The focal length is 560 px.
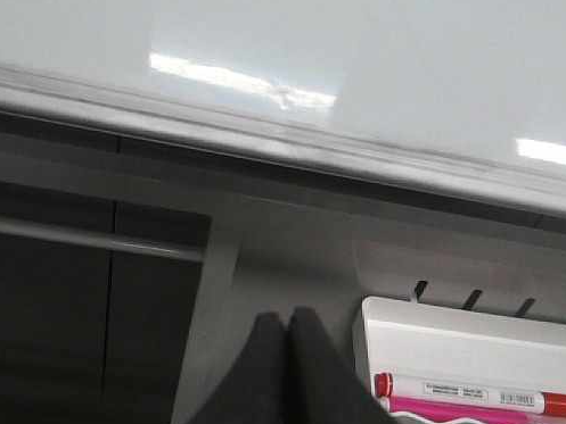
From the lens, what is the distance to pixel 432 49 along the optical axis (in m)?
0.272

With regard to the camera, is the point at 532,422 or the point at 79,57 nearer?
the point at 79,57

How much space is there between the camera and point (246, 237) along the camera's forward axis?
1.128 feet

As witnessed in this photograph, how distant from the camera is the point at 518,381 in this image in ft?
1.274

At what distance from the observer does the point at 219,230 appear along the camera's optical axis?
0.338 meters

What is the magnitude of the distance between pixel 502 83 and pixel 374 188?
0.271 feet

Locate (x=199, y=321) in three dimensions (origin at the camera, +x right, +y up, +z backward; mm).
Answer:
(-59, -78, -399)

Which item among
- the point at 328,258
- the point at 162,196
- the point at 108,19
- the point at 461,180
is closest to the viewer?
the point at 108,19

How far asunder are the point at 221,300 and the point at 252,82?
0.568 ft

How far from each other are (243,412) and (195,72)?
21.0 centimetres

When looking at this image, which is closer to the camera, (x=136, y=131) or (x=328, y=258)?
(x=136, y=131)

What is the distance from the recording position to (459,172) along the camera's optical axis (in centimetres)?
28.0

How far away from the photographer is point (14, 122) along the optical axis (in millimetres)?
262

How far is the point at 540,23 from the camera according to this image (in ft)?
0.904

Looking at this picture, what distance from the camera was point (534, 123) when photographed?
0.931 ft

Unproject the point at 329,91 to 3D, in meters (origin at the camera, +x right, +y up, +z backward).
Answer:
(0.023, 0.059, -0.270)

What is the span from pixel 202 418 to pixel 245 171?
20.6 centimetres
